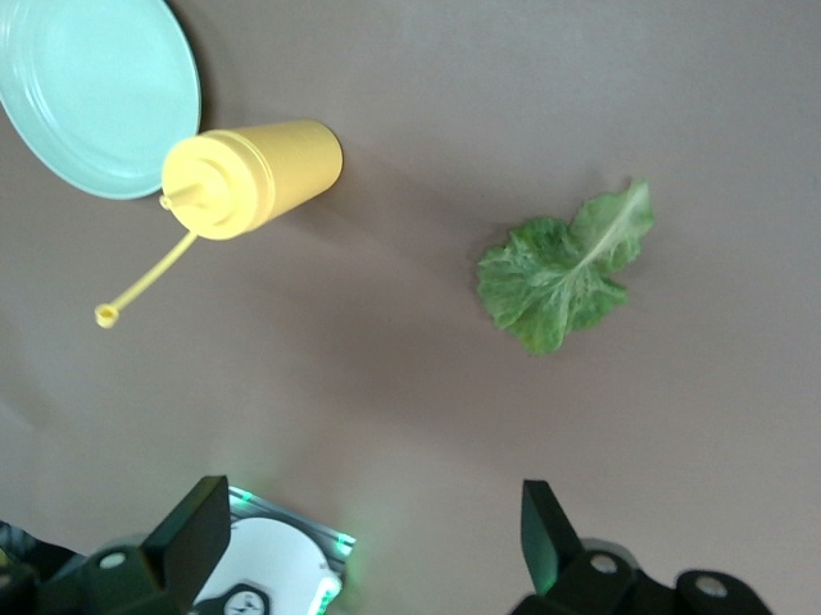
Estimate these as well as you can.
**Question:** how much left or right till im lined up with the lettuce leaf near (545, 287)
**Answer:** Right: 12.8 cm

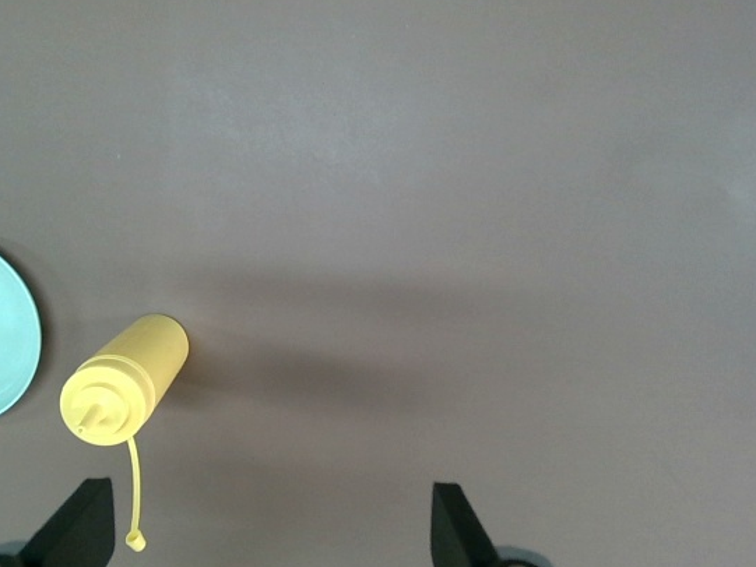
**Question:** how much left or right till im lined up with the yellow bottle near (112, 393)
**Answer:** Left: 12.9 cm

